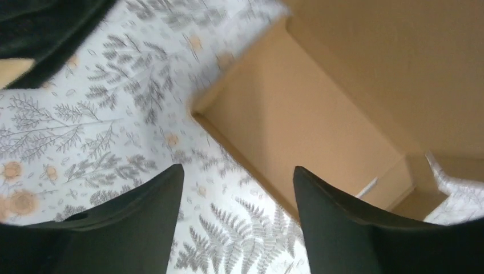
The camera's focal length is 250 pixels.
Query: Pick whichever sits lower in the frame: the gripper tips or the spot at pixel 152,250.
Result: the spot at pixel 152,250
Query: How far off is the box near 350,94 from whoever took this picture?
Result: 0.266 m
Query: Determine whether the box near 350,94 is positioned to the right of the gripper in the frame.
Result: yes
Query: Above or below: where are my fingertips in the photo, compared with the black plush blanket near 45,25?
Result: below
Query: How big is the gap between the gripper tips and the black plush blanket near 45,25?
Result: 0.247 m
